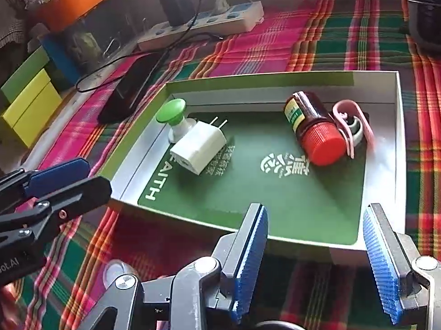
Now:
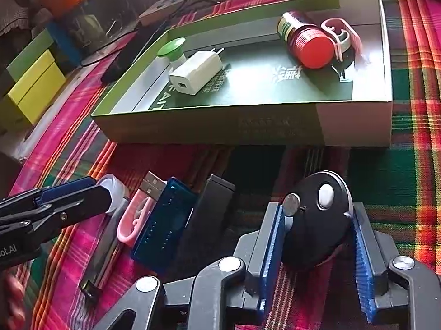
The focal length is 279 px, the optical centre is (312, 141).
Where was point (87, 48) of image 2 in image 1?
[85, 66]
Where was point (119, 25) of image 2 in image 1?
[117, 43]
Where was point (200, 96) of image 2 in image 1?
[203, 178]
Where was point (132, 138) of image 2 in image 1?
[135, 216]
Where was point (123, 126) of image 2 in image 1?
[125, 208]
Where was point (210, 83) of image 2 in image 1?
[213, 162]
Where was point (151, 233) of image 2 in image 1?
out of view
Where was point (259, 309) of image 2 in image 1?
on the gripper
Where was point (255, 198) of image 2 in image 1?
[265, 310]
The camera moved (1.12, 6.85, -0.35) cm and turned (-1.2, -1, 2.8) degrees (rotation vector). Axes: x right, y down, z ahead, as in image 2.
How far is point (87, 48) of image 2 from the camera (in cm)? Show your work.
Match in image 1: (85, 66)
Lens distortion: too large to triangulate
Depth by eye: about 48.0 cm
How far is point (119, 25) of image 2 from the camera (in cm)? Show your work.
Match in image 1: (117, 43)
Lens distortion: too large to triangulate
Depth by eye: about 52.7 cm
